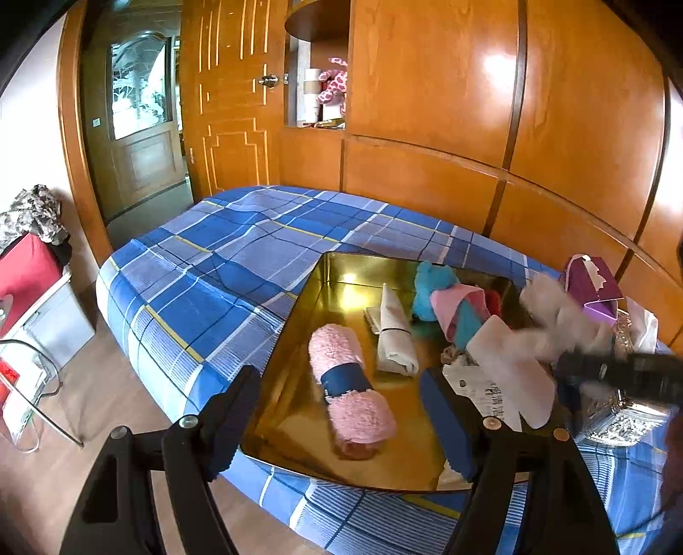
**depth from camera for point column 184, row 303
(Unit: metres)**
0.333 m

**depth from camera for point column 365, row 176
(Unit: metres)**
0.616 m

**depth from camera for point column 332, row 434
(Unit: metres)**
0.218 m

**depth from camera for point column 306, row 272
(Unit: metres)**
0.399 m

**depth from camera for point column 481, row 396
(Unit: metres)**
0.198 m

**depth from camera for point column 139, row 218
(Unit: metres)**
2.313 m

